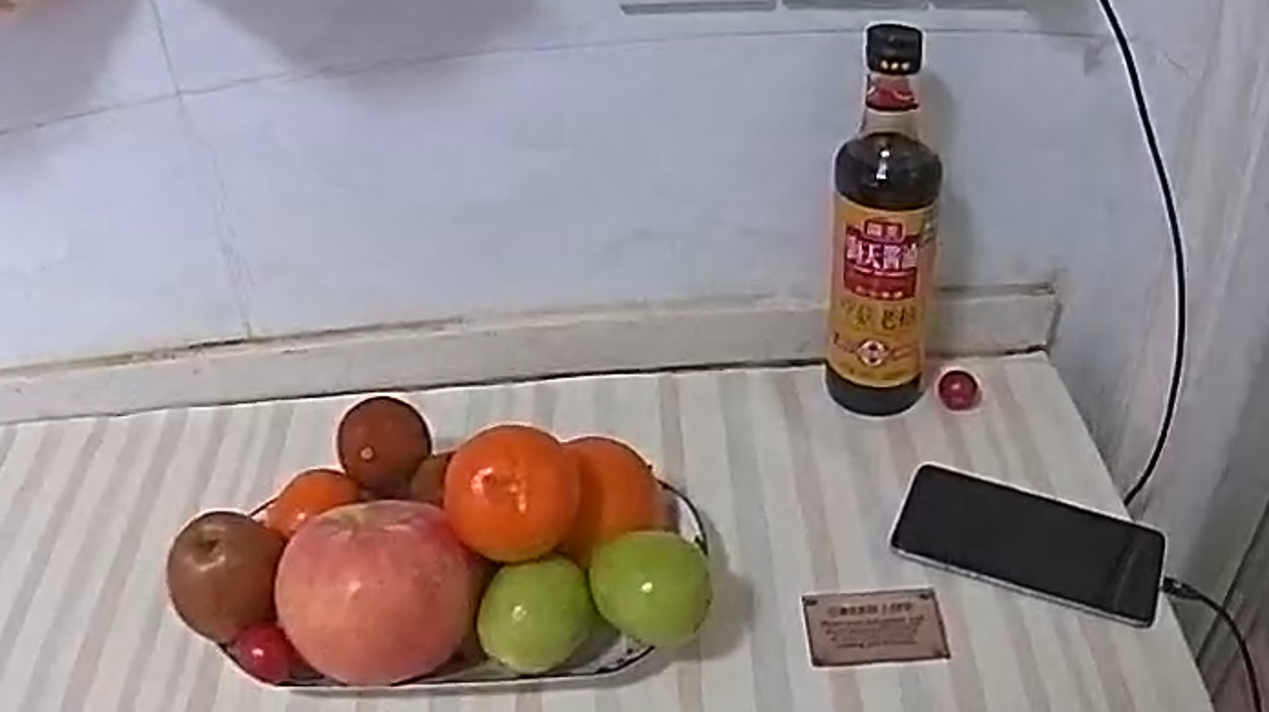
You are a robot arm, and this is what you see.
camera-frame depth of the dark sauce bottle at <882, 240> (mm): 614
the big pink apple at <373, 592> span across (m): 0.099
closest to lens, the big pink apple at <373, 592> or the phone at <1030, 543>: big pink apple
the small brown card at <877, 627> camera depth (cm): 58.2
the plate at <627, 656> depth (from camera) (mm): 570
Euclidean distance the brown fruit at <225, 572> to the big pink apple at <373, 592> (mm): 87
